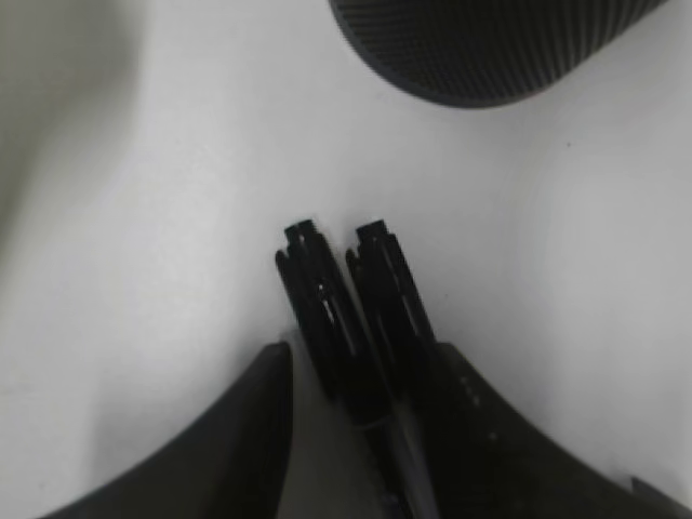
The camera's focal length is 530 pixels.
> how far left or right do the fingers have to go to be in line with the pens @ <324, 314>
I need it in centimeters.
left by 0.8 centimetres
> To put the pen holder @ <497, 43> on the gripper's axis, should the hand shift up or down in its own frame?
up
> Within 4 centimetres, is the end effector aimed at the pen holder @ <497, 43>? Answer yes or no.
no
